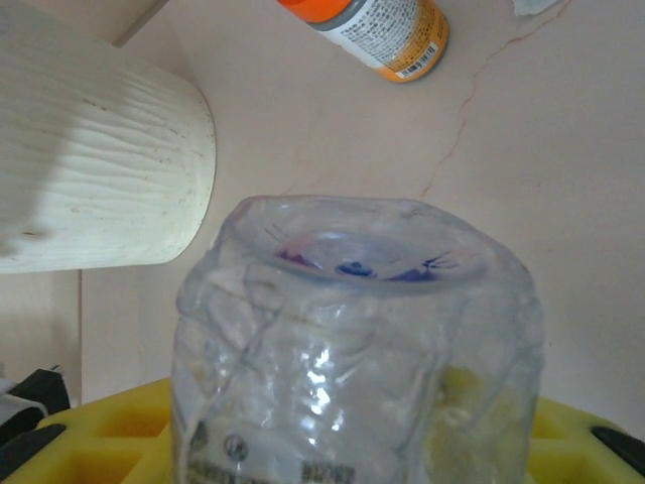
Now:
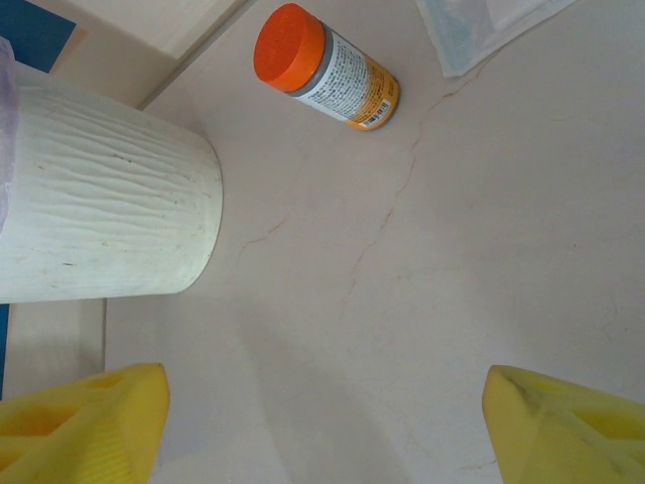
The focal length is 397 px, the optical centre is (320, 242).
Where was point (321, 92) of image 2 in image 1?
[360, 26]
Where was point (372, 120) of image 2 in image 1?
[413, 69]
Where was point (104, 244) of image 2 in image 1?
[74, 210]
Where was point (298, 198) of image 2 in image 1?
[310, 162]
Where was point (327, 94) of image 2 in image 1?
[365, 29]
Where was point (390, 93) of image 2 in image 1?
[439, 34]
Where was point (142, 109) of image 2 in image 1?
[119, 46]
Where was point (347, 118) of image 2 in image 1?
[383, 65]
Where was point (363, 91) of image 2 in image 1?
[410, 28]
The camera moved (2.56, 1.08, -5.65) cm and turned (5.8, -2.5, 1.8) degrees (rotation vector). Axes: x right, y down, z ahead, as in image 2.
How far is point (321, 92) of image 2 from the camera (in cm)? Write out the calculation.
Match in image 1: (360, 26)
Lens distortion: small
Corrected for the turn = (360, 26) rotated by (-5.8, 2.5, -1.8) degrees = (369, 73)
Parallax in x = 369 - 321 = 48 px
Pixels from centre = 369 - 320 = 49 px
Depth = (focal length * move right - pixels from centre * move ahead) / parallax = (397 * 2.56 - 49 * (-5.65)) / 48 = (1016.32 - (-276.85)) / 48 = 1293.17 / 48 = 26.9 cm
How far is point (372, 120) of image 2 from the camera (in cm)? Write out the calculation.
Match in image 1: (413, 69)
Lens distortion: small
Corrected for the turn = (413, 69) rotated by (-5.8, 2.5, -1.8) degrees = (423, 110)
Parallax in x = 423 - 372 = 51 px
Pixels from centre = 423 - 320 = 103 px
Depth = (focal length * move right - pixels from centre * move ahead) / parallax = (397 * 2.56 - 103 * (-5.65)) / 51 = (1016.32 - (-581.95)) / 51 = 1598.27 / 51 = 31.3 cm
